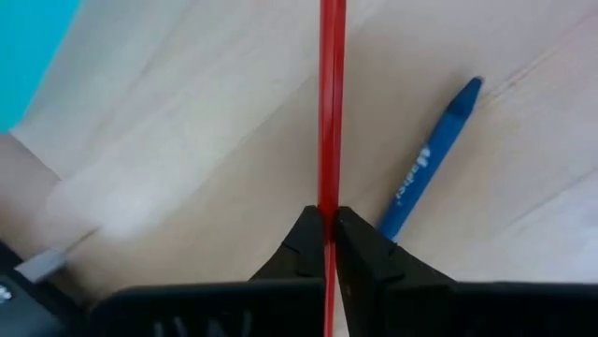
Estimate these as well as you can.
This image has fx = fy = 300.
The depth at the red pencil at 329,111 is 94 mm.
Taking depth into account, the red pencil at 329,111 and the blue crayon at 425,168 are 44 mm apart.
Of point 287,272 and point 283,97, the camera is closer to point 287,272.
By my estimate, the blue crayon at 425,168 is 110 mm from the camera.
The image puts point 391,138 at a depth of 112 mm.
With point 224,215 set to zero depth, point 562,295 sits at -98 mm.
